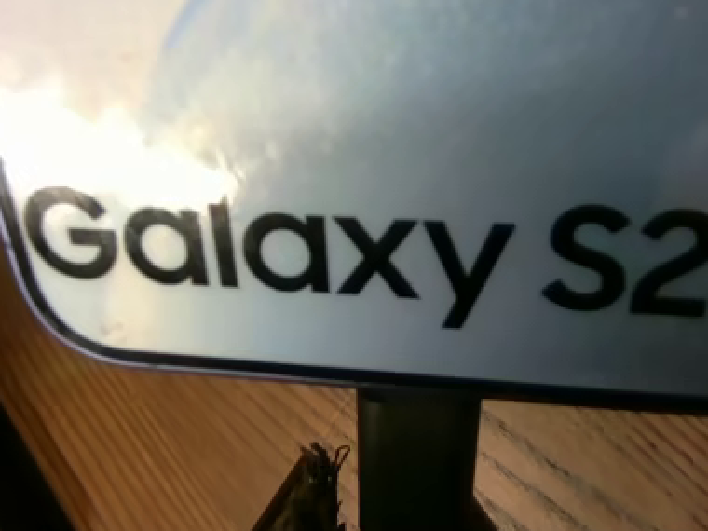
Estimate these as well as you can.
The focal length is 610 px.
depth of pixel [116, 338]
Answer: I'd estimate 2.5 in.
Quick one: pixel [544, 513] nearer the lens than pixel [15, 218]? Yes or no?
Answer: no
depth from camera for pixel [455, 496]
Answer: Looks like 2.7 in.
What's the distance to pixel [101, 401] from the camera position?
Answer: Its depth is about 10.4 in.
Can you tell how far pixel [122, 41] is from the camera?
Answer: It's about 2.0 in away.
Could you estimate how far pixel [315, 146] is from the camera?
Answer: Its depth is about 2.0 in.
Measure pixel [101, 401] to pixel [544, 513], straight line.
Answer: Estimated: 7.5 in.
